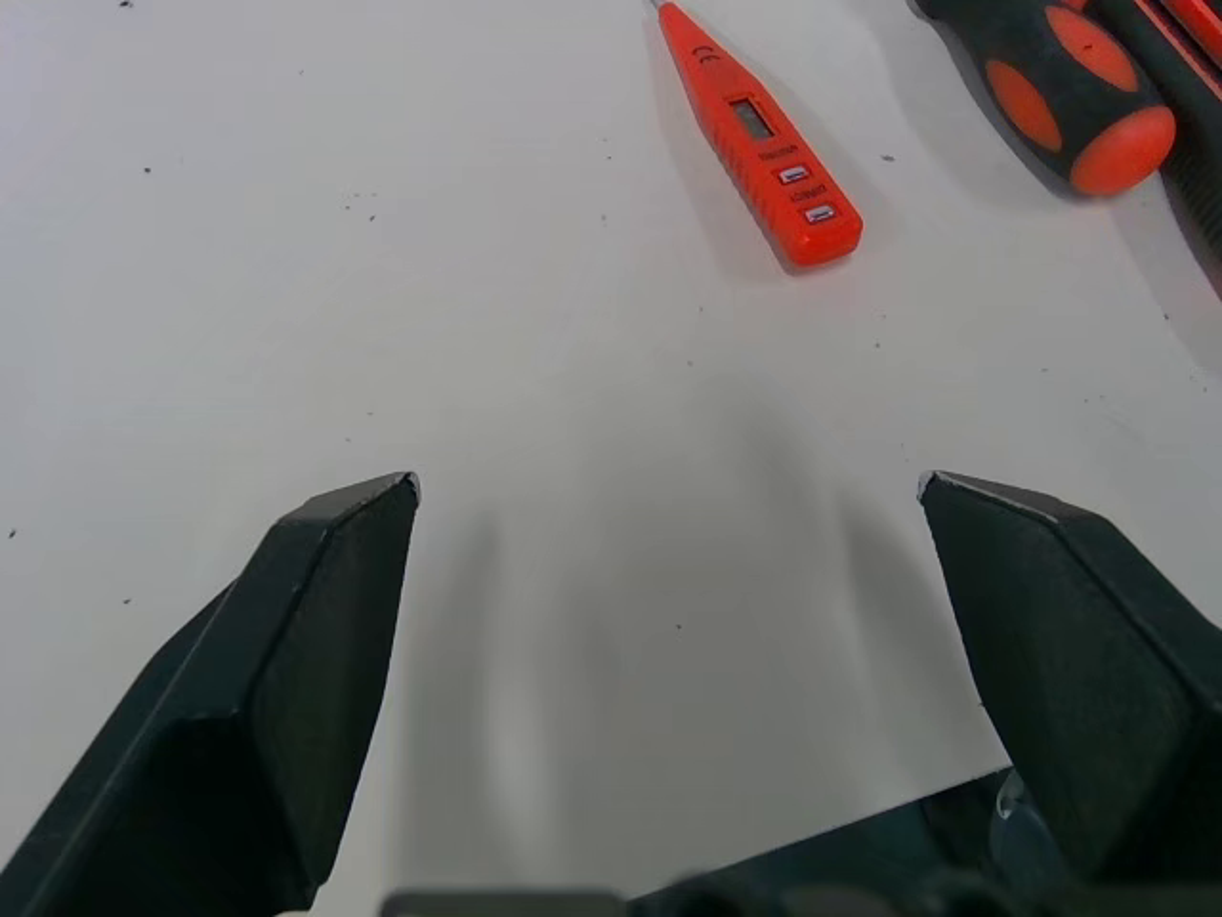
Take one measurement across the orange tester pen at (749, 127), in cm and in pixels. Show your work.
True size ≈ 1.9 cm
Edge pixels: (716, 152), (778, 107)
Apparent size = √((778 - 716)² + (152 - 107)²) = 77 px
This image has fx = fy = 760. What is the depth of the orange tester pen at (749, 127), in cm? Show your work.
Depth = focal length · true size / apparent size = 760 · 1.9 / 77 = 18.8 cm
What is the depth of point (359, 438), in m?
0.16
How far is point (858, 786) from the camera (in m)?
0.13
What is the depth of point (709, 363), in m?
0.17
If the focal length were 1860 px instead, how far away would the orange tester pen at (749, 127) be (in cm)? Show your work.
Depth = focal length · true size / apparent size = 1860 · 1.9 / 77 = 45.9 cm
